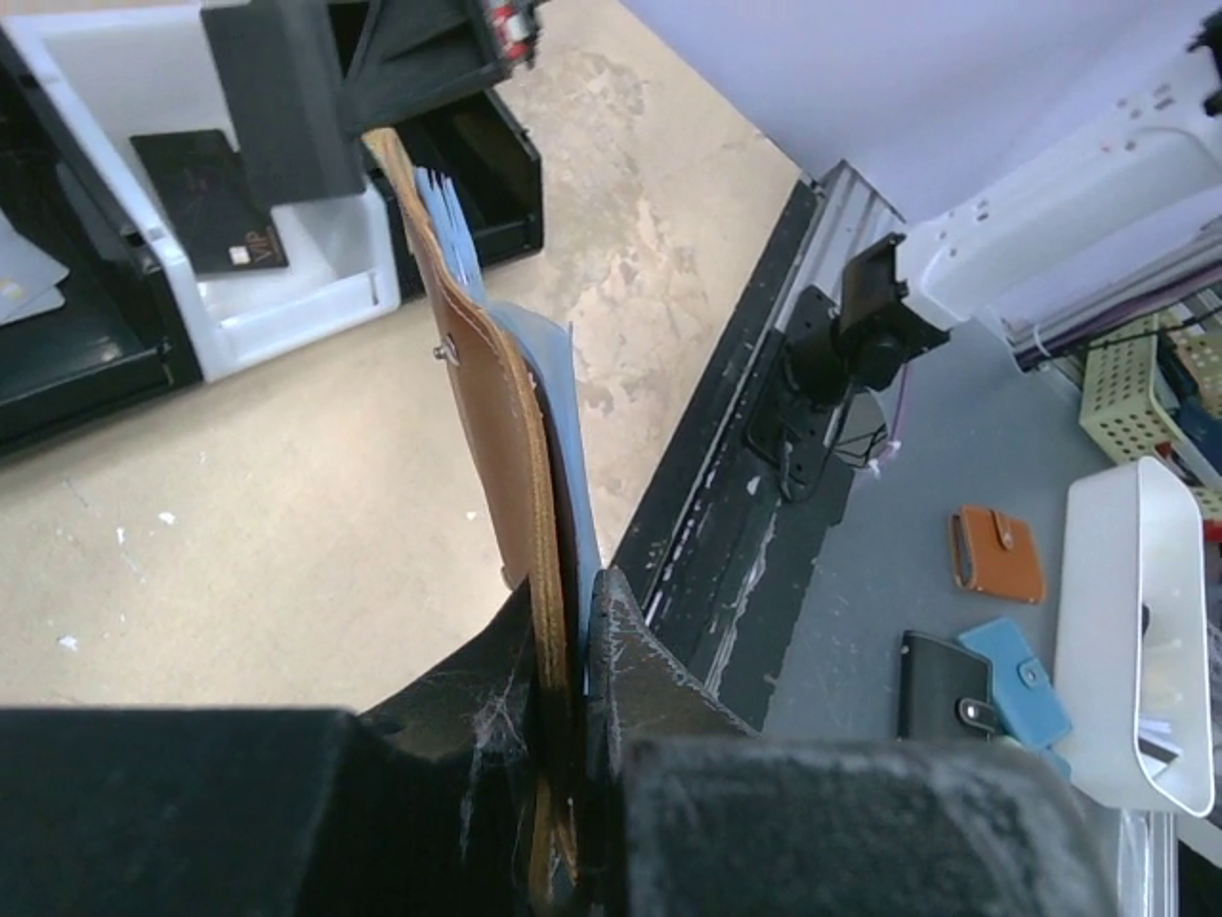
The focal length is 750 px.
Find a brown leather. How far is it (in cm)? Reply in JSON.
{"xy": [995, 553], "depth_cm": 67.2}
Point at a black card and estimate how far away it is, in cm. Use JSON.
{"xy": [226, 234], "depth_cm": 44.1}
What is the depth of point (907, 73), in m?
0.699
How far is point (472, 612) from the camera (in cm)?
44.7
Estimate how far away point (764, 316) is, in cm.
66.7
